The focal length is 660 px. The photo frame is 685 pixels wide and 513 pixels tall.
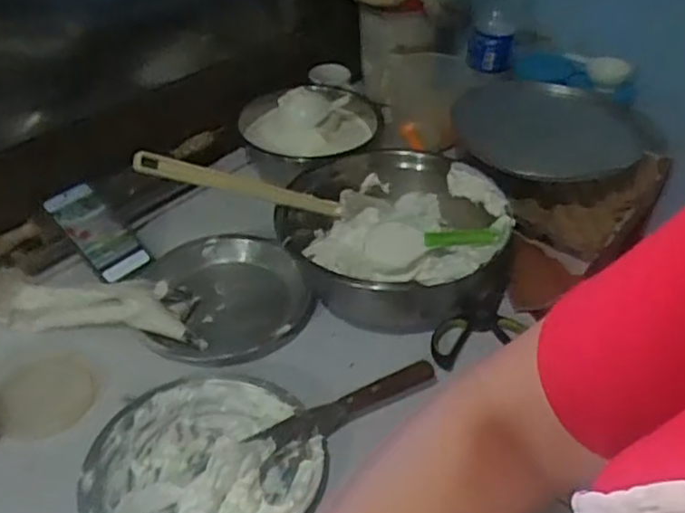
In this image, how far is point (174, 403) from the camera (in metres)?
0.789

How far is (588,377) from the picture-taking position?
31.8cm

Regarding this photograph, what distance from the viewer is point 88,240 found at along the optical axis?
96.0cm

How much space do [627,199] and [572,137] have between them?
1.069 ft

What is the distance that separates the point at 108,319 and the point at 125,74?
545 millimetres

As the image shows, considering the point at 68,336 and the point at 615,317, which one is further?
the point at 68,336

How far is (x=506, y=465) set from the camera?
359mm

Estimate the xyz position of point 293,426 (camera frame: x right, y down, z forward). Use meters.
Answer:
(-0.054, 0.191, 0.750)

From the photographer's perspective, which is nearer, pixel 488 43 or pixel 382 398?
pixel 382 398

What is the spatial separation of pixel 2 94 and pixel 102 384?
0.653 metres

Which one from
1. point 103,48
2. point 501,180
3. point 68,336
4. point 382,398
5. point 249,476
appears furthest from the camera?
point 103,48

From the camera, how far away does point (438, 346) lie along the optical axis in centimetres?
84.2

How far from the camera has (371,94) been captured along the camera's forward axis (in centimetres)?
145.6

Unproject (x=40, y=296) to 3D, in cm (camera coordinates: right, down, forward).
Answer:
(-38.6, 5.0, 87.3)

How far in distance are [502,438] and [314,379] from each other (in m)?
0.523

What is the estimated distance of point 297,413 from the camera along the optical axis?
757mm

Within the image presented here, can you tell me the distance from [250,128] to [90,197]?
0.905ft

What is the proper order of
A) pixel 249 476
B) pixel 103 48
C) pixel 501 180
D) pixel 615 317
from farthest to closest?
pixel 103 48, pixel 501 180, pixel 249 476, pixel 615 317

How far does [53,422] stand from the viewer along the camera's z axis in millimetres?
818

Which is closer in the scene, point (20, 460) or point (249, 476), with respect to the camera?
point (249, 476)

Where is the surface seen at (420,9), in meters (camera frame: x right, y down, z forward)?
(0.146, -0.459, 1.195)

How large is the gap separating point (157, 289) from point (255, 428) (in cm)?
26.9

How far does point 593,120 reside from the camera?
129.7 centimetres
